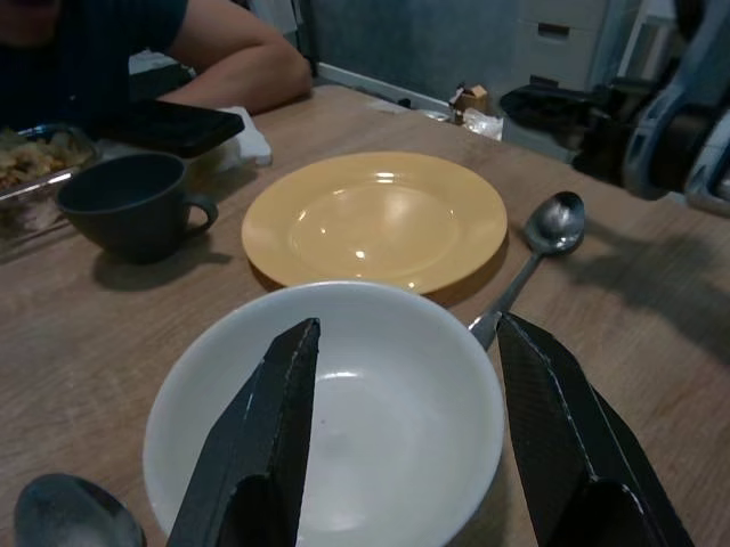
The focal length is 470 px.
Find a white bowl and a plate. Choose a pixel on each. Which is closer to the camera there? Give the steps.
White bowl: at (408, 415), depth ~ 22.8 cm
Plate: at (406, 221), depth ~ 39.0 cm
Depths: 22.8 < 39.0
Answer: white bowl
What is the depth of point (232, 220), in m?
0.417
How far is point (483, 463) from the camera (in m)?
0.188
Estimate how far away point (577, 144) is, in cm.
28.4
